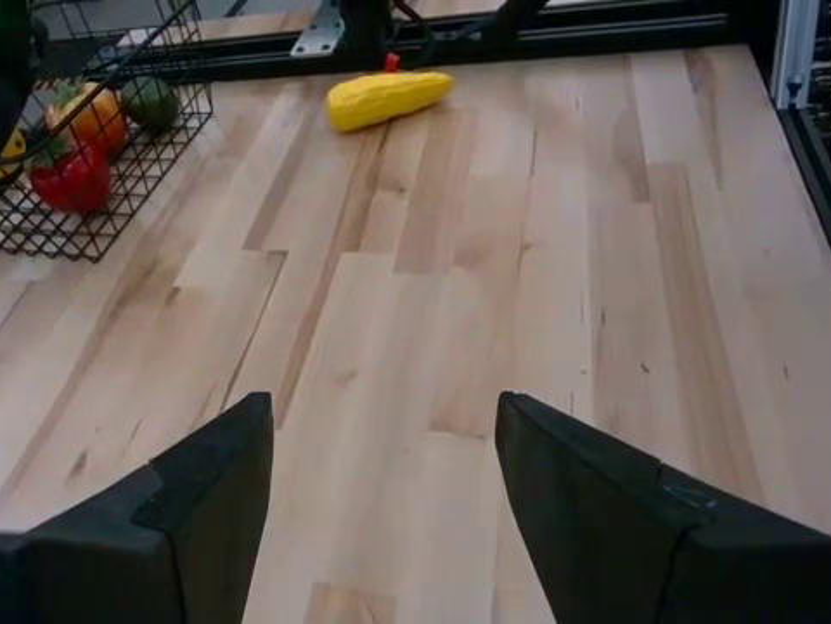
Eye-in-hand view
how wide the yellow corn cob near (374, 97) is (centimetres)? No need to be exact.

A grasp on the yellow corn cob near (374, 97) requires a jaw opening of about 4 centimetres.

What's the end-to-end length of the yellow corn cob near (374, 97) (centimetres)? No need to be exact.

The overall length of the yellow corn cob near (374, 97) works out to 12 centimetres.

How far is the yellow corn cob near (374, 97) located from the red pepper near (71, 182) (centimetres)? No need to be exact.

The distance from the yellow corn cob near (374, 97) to the red pepper near (71, 182) is 29 centimetres.

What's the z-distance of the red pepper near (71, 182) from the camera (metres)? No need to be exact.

In camera coordinates, the red pepper near (71, 182) has a depth of 0.50 metres.

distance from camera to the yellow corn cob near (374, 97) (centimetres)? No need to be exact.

Seen from the camera, the yellow corn cob near (374, 97) lies at a depth of 52 centimetres.

